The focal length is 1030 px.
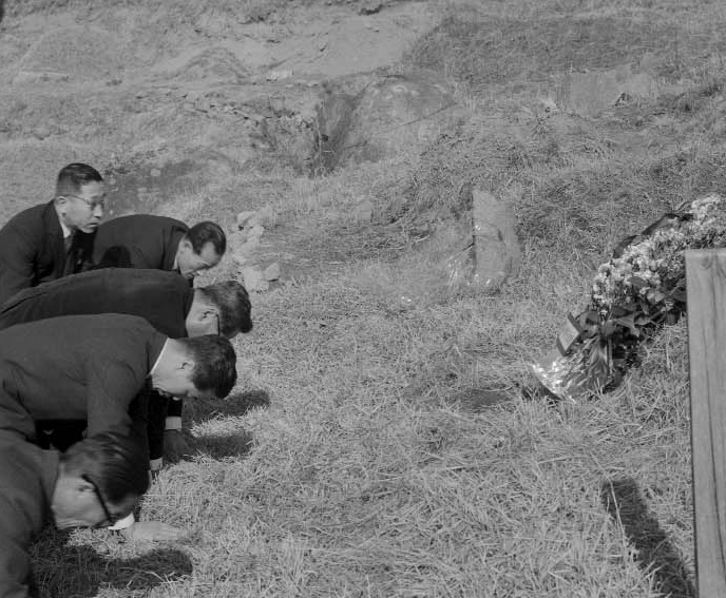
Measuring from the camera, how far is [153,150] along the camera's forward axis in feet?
48.7

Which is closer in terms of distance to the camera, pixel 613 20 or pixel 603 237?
pixel 603 237

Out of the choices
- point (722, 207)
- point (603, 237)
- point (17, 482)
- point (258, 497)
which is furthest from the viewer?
point (603, 237)

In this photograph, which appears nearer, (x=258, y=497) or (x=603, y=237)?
(x=258, y=497)

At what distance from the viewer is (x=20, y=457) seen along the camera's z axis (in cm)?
310

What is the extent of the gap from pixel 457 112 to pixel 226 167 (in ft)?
11.2

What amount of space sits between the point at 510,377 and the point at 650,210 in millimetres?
2278

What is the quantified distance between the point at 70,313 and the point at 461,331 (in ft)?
7.30

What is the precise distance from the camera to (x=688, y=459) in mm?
4096

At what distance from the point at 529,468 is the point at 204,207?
24.9ft

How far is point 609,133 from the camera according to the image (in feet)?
31.1

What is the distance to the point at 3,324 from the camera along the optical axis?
16.1 ft

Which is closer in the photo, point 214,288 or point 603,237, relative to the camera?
point 214,288

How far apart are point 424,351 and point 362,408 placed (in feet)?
2.31

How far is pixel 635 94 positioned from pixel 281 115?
236 inches

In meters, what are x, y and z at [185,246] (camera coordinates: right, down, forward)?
(-0.92, -0.27, 5.42)

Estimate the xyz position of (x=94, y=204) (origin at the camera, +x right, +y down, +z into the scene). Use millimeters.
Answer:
(-1303, -458, 5084)

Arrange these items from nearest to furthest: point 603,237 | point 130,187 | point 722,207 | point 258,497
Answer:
point 258,497
point 722,207
point 603,237
point 130,187

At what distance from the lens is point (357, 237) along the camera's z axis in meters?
8.69

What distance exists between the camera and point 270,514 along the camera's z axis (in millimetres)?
4385

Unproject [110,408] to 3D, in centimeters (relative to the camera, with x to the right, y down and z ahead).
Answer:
(-92, 40, 379)

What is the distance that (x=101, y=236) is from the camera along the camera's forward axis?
5.88 meters

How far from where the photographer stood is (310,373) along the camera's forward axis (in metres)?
6.02
